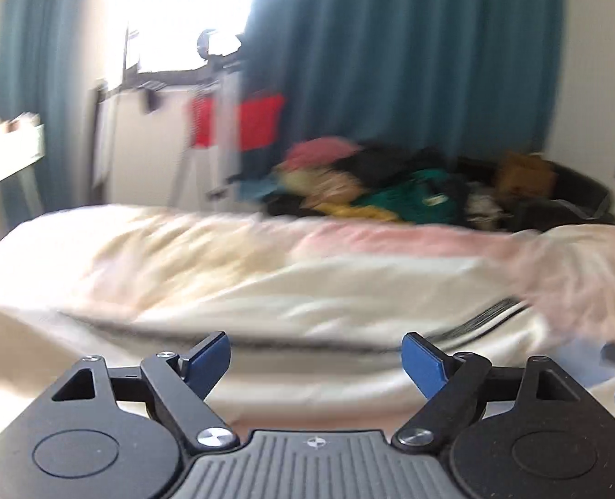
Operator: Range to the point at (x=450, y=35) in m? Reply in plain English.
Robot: It's about 1.32 metres away.
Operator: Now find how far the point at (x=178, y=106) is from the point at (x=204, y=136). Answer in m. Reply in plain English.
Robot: Looks like 0.52 metres.
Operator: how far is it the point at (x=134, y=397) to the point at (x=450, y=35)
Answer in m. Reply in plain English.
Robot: Roughly 1.81 metres in a straight line.
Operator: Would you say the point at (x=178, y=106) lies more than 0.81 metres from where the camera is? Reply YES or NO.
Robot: YES
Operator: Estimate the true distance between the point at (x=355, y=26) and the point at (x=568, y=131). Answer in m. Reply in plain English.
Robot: That's roughly 1.31 metres.
